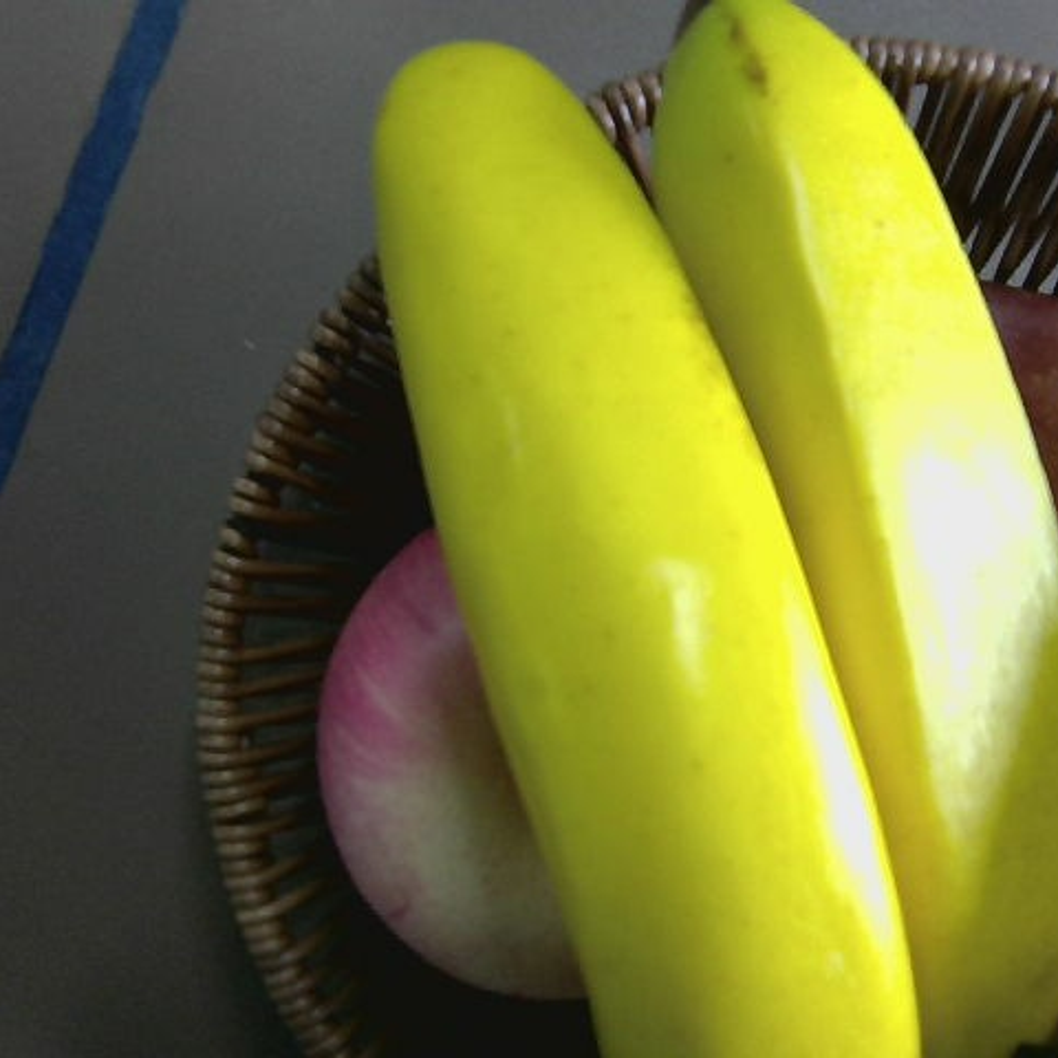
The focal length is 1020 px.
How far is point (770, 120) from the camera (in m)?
0.117
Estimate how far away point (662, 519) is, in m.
0.108
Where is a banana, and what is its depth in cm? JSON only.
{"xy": [668, 710], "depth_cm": 10.5}
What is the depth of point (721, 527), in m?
0.109
